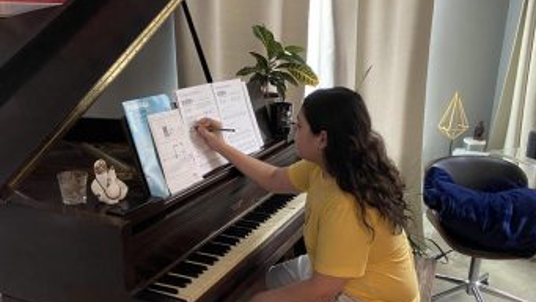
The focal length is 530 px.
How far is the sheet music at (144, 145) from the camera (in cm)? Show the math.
Opposite edges: (145, 96), (165, 197)
True size ≈ 28.4 cm
Size in the image = √((165 − 145)² + (197 − 96)²) = 103 px
Depth = focal length × true size / size in the image = 530 × 28.4 / 103 = 146.1 cm
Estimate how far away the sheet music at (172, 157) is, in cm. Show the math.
Opposite edges: (164, 111), (188, 189)
True size ≈ 23.6 cm
Size in the image = √((188 − 164)² + (189 − 111)²) = 82 px
Depth = focal length × true size / size in the image = 530 × 23.6 / 82 = 152.5 cm
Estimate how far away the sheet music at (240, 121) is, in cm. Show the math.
Opposite edges: (222, 80), (245, 153)
True size ≈ 27.5 cm
Size in the image = √((245 − 222)² + (153 − 80)²) = 77 px
Depth = focal length × true size / size in the image = 530 × 27.5 / 77 = 189.3 cm
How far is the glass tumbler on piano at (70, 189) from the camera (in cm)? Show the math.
Opposite edges: (72, 170), (72, 204)
True size ≈ 9.0 cm
Size in the image = 204 − 170 = 34 px
Depth = focal length × true size / size in the image = 530 × 9.0 / 34 = 140.3 cm
